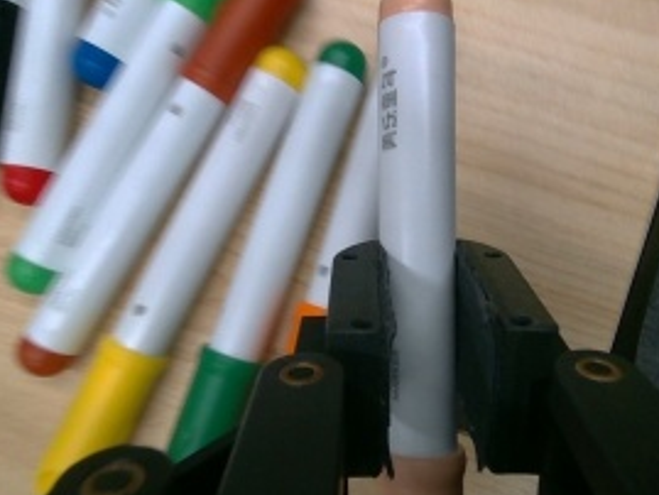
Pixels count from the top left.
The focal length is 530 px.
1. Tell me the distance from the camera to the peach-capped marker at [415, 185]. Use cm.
9.2cm.
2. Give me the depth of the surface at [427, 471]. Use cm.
8.9cm.
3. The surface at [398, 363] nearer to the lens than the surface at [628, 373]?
No.
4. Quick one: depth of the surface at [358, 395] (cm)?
7.5cm.
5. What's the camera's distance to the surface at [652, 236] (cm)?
13.9cm.
